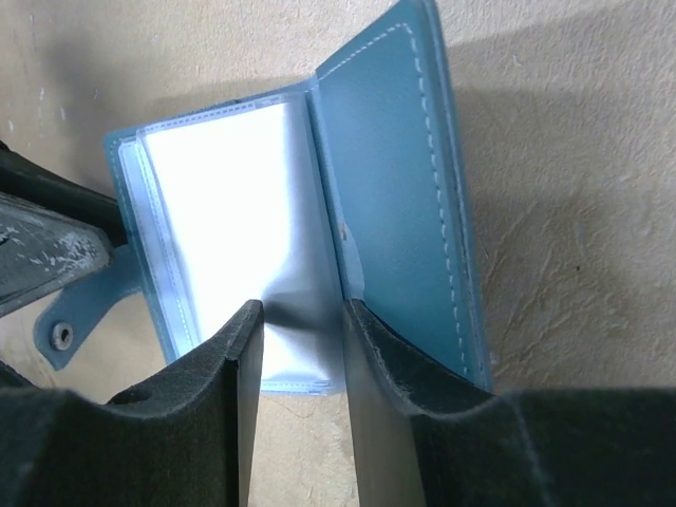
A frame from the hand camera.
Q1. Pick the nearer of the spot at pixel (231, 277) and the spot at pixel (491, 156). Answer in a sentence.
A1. Between the spot at pixel (231, 277) and the spot at pixel (491, 156), the one more in the foreground is the spot at pixel (491, 156).

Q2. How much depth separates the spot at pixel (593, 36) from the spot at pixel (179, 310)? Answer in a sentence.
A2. Measured from the camera, the spot at pixel (179, 310) sits behind the spot at pixel (593, 36) by 6.9 centimetres.

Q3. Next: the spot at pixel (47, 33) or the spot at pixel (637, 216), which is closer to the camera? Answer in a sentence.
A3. From the camera's viewpoint, the closer of the spot at pixel (47, 33) and the spot at pixel (637, 216) is the spot at pixel (637, 216).

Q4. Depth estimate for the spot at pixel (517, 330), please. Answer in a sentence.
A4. The z-distance from the camera to the spot at pixel (517, 330) is 12.4 centimetres.

